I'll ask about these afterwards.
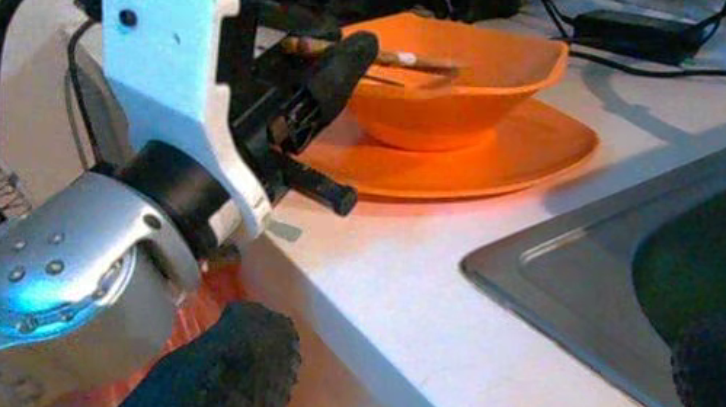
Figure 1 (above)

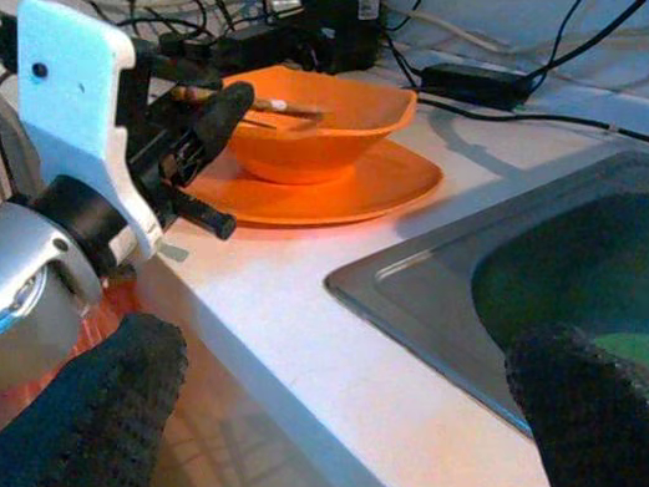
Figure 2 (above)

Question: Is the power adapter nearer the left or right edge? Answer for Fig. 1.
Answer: right

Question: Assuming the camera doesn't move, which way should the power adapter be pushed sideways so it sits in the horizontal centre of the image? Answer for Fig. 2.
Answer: left

